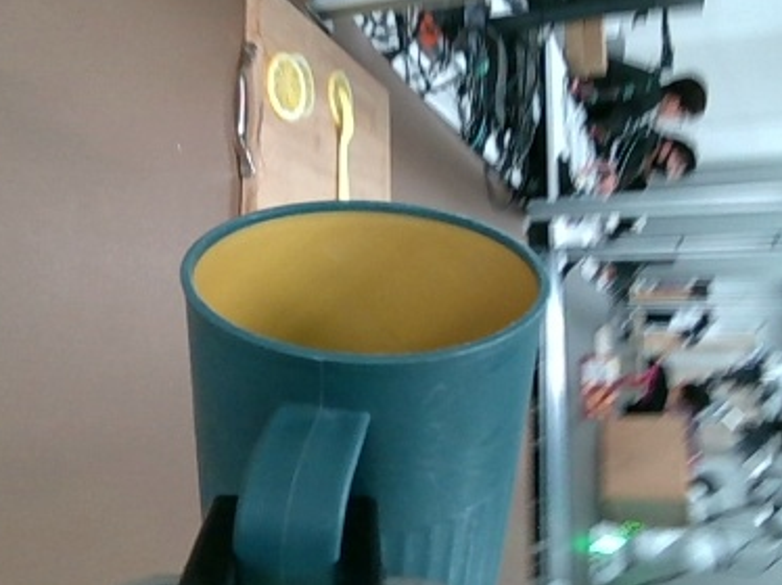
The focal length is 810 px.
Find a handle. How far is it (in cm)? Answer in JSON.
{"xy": [302, 466], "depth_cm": 14.0}
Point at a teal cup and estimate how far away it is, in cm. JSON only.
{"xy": [362, 333], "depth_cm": 21.7}
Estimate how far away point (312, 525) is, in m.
0.131
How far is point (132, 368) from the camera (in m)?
0.536
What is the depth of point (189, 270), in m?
0.174
